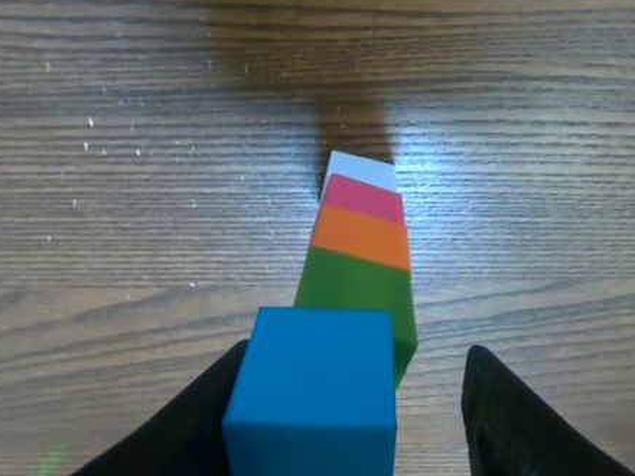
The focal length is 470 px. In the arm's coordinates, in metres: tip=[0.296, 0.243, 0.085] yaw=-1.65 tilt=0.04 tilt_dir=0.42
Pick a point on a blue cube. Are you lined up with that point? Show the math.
Blue cube: at (313, 391)
Going straight down, the gripper lands at: (368, 184)
Gap right in the picture: about -0.007 m
Gap up in the picture: about 0.012 m (measured parallel to the ground, though from here the point appears below the landing spot)
Picture right, in the arm's axes = (cos(yaw), sin(yaw)) = (cos(-1.65), sin(-1.65)) = (-0.079, -0.997)
Picture up, in the arm's axes = (-sin(yaw), cos(yaw)) = (0.997, -0.079)
Move = gap right * picture right + gap up * picture up = -0.007 * (-0.079, -0.997) + 0.012 * (0.997, -0.079) = (0.013, 0.006) m
Target = tip + move = (0.296, 0.243) + (0.013, 0.006) = (0.309, 0.249) m
Distance to move = sqrt(0.013^2 + 0.006^2) = 0.014 m
Lined up (within 0.02 m)? 0.014 < 0.02, so yes
